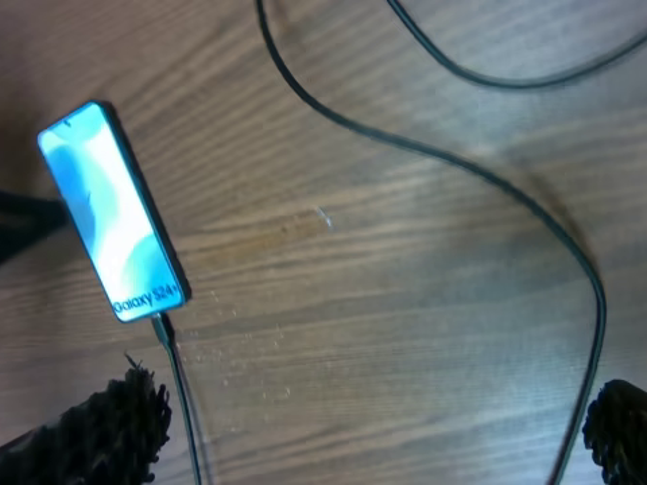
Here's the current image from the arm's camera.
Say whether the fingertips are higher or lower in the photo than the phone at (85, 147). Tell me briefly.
In the photo, the fingertips appear lower than the phone at (85, 147).
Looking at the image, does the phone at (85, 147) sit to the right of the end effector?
no
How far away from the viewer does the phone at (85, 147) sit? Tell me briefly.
Somewhere near 31.4 cm.
